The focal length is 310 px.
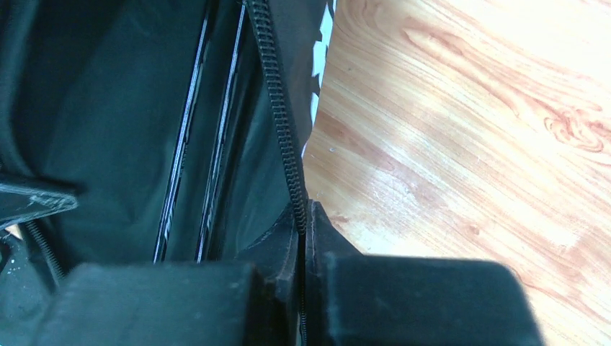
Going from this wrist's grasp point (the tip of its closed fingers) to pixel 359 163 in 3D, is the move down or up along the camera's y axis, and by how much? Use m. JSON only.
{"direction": "up", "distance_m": 0.025}

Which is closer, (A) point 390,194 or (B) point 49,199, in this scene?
(B) point 49,199

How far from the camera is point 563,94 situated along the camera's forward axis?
0.22 meters

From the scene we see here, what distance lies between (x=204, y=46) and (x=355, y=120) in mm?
129

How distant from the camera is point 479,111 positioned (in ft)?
0.77

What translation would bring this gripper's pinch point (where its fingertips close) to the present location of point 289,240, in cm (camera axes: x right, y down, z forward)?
(0.2, 0.3, -5.6)

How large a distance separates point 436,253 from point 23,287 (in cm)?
40.6

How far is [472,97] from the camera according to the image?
0.23 m

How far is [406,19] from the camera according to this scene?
0.755ft

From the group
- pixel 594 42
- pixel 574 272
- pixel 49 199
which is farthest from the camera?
pixel 574 272

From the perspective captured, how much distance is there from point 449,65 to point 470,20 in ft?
0.11

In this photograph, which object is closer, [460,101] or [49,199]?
[49,199]

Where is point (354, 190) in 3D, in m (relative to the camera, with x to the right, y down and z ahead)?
(0.043, 0.016, 0.256)

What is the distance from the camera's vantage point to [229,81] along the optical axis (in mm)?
237

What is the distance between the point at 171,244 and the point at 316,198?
132mm

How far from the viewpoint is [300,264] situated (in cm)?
8.5

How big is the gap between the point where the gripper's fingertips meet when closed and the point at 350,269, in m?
0.12

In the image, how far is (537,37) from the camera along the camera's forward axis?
0.22 metres

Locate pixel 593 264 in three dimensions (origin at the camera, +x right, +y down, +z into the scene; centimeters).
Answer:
(22.8, 7.3, 24.0)

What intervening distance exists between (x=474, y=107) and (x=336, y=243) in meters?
0.20

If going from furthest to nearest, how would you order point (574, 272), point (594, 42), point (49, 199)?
point (574, 272) > point (594, 42) > point (49, 199)

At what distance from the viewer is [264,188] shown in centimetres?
25.7

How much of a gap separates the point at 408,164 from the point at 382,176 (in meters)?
0.02

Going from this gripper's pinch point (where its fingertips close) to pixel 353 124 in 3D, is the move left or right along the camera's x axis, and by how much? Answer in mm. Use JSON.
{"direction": "right", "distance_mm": 47}

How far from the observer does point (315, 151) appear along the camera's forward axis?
255 mm

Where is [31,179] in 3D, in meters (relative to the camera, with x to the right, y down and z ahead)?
(-0.144, 0.005, 0.163)
